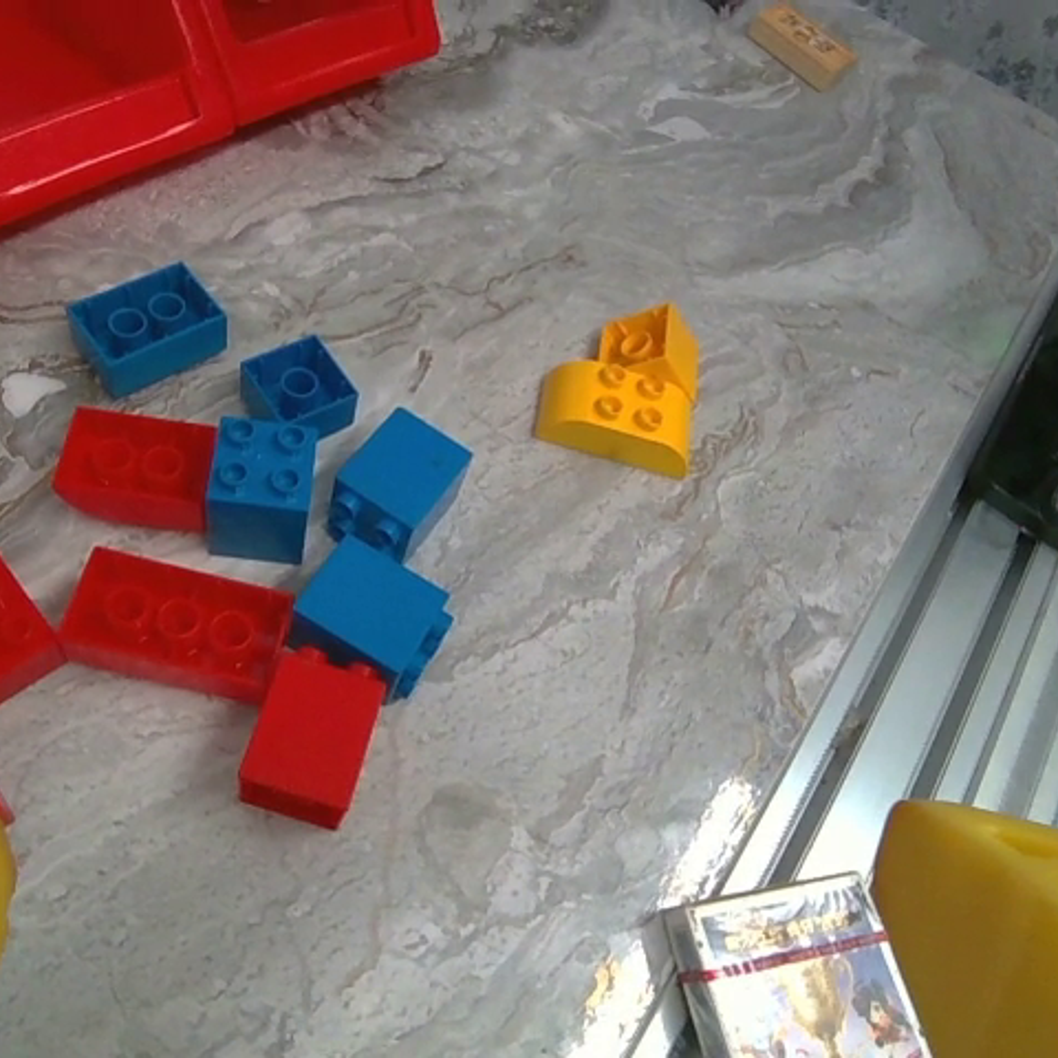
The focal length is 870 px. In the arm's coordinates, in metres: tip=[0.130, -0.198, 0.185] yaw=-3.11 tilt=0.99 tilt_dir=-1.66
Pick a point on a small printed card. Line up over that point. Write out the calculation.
Small printed card: at (792, 981)
Going straight down, the gripper lands at: (327, 966)
Offset right in the image ≈ 0.131 m
Offset up in the image ≈ -0.003 m
Image right, in the arm's axes = (cos(yaw), sin(yaw)) = (cos(-3.11), sin(-3.11)) = (-1.000, -0.032)
Image up, in the arm's axes = (-sin(yaw), cos(yaw)) = (0.032, -1.000)
Move = offset right × image right + offset up × image up = 0.131 × (-1.000, -0.032) + (-0.003) × (0.032, -1.000) = (-0.131, -0.001) m
Target = tip + move = (0.130, -0.198) + (-0.131, -0.001) = (-0.001, -0.199) m
Length of the move = √((-0.131)² + (-0.001)²) = 0.131 m
Lined up before moving (within 0.02 m)? 0.131 ≥ 0.02, so no
